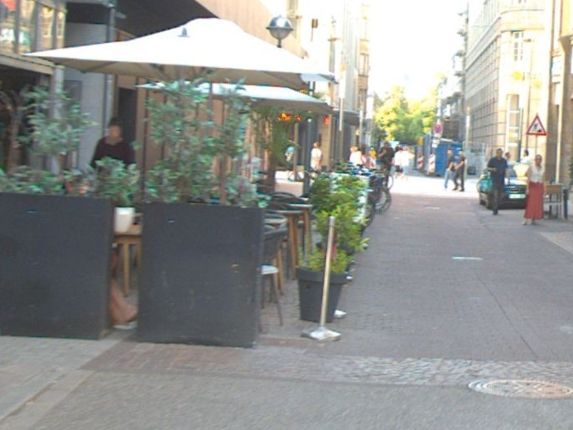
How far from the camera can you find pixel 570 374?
9342 millimetres

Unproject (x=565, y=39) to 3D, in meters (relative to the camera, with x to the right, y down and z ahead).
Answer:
(10.78, -6.49, 50.89)

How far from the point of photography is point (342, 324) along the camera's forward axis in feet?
39.8

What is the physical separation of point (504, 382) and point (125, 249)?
13.3 feet

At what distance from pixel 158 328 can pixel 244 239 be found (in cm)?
88

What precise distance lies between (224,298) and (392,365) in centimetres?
133

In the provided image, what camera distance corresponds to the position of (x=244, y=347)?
1001cm

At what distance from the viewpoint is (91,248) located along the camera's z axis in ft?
33.0

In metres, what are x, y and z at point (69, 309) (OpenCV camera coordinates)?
(-1.56, 0.65, 10.07)

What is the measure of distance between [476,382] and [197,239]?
2.35m

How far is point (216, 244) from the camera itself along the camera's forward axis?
10005mm

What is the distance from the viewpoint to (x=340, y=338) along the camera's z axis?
431 inches

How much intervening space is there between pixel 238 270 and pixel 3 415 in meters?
2.86

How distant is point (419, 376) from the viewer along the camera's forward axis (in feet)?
30.0

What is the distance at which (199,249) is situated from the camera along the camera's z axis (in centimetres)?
1006

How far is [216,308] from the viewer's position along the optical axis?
33.0 ft

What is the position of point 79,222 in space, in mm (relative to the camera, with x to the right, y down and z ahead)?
(-1495, 46, 10079)
